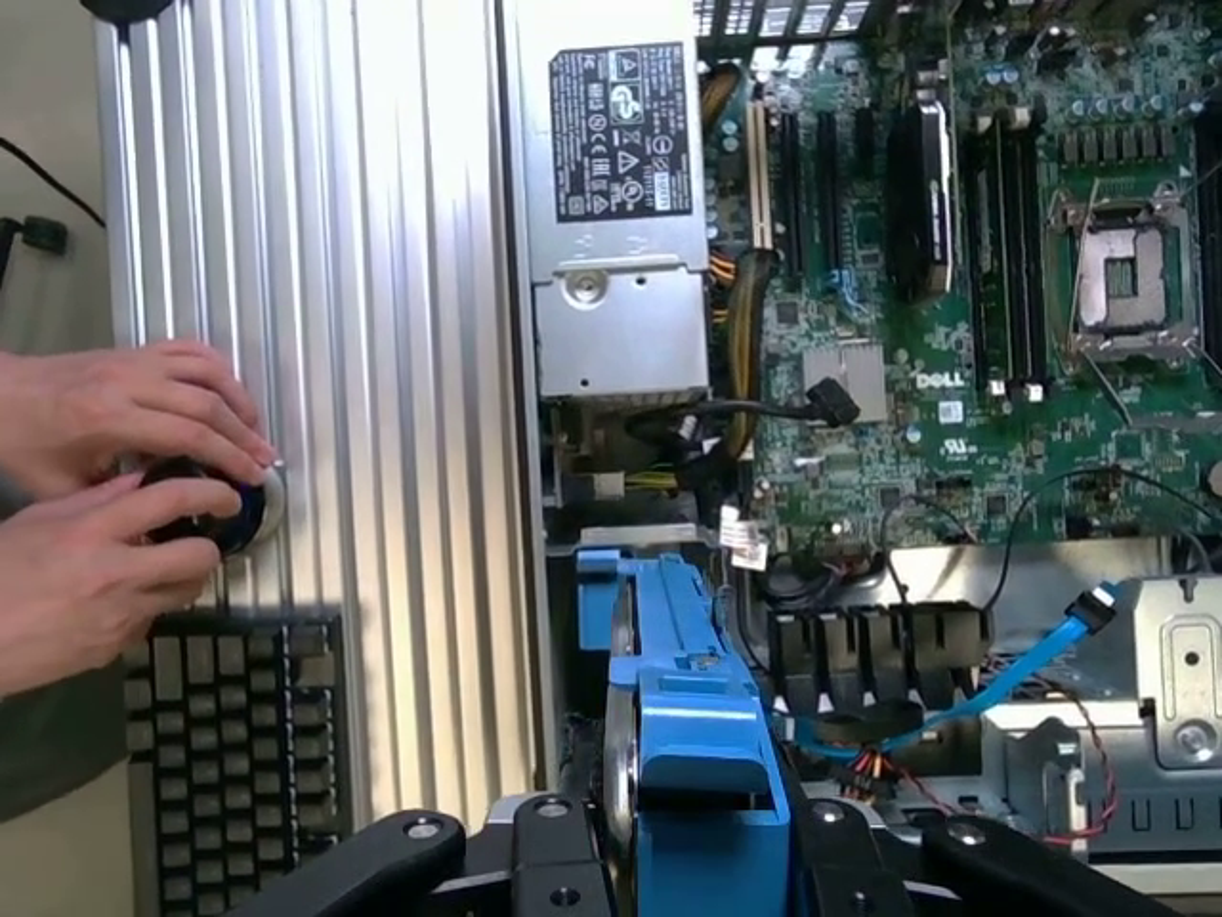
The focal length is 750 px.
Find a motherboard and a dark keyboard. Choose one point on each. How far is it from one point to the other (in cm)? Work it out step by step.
Motherboard: pixel (990, 201), depth ≈ 39.7 cm
Dark keyboard: pixel (235, 736), depth ≈ 42.6 cm
Difference in the image plane ≈ 51.1 cm
Depth difference = 42.6 − 39.7 = 2.9 cm
Straight-line distance = √(difference in the image plane² + depth difference²) = √(51.1² + 2.9²) = 51.2 cm
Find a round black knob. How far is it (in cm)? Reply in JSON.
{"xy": [231, 533], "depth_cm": 42.1}
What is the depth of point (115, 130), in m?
0.464
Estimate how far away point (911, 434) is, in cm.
41.3
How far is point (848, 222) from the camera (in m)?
0.422
